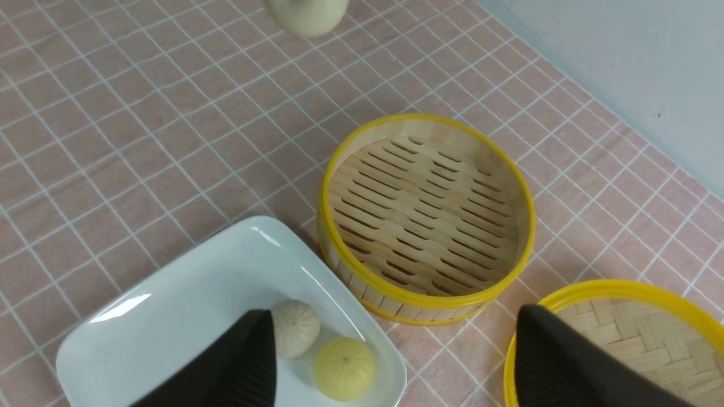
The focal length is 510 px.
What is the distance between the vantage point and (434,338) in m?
0.522

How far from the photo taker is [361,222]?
0.546 m

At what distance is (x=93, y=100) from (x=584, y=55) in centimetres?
63.1

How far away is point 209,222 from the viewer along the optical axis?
21.67 inches

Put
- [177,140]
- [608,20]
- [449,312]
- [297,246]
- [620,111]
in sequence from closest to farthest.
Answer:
[449,312] → [297,246] → [177,140] → [608,20] → [620,111]

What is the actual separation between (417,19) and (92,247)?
21.16 inches

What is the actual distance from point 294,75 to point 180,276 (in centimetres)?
31.0

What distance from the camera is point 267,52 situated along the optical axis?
69.0cm

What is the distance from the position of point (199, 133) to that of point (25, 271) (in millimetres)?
227

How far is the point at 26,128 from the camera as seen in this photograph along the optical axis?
57.7 centimetres

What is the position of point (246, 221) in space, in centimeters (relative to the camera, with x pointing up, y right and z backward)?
(-0.9, -12.9, -52.9)

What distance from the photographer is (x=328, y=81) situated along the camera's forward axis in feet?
2.228

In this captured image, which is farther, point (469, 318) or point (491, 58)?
point (491, 58)

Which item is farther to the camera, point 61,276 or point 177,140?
point 177,140

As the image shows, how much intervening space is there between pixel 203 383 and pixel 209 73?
2.081 feet

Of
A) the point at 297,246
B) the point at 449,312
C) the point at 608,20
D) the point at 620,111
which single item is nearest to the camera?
the point at 449,312

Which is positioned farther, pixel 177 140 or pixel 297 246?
pixel 177 140

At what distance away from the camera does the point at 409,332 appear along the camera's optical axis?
52.1cm

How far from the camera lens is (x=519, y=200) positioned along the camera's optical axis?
22.10 inches

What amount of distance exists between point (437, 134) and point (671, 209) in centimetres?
31.7

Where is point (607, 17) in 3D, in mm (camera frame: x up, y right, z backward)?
(246, 295, -649)

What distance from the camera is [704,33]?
22.57 inches

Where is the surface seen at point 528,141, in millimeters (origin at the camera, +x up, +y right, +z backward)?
(94, 204, -673)
